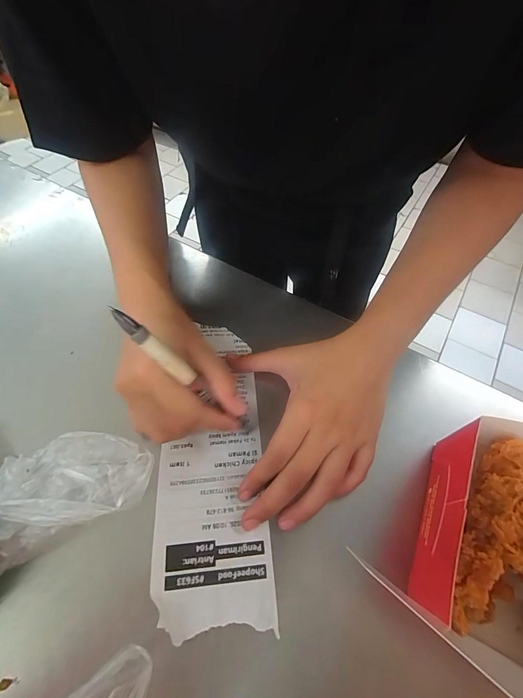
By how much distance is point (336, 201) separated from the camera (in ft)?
1.467

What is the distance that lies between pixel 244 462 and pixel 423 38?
1.572 feet

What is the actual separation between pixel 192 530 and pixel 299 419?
10.6 cm

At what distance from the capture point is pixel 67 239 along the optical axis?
2.003 ft

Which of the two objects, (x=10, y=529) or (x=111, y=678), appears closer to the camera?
(x=111, y=678)

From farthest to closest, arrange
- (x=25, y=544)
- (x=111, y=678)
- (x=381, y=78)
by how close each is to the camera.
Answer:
1. (x=381, y=78)
2. (x=25, y=544)
3. (x=111, y=678)

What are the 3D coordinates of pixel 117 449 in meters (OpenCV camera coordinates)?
(-0.106, 0.074, 0.233)

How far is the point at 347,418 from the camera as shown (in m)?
0.231

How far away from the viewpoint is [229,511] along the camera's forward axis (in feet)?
0.742

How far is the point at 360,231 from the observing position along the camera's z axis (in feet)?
1.616

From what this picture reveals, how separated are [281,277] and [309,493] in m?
0.355

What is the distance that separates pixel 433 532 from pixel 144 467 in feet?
0.609

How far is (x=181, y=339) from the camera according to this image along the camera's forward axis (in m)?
0.229

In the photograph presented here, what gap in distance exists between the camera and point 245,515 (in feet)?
0.711

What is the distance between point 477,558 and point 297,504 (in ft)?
0.339

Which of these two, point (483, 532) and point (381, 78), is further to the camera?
point (381, 78)

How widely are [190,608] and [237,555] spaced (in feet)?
0.130

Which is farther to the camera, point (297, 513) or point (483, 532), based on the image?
point (297, 513)

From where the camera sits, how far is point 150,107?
319mm

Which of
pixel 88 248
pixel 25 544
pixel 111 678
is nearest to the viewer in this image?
pixel 111 678

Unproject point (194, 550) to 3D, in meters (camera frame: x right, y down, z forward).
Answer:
(-0.045, 0.135, 0.212)

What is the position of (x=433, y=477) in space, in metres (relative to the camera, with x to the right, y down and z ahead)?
(0.124, 0.092, 0.228)

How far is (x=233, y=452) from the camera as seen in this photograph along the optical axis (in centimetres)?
24.9
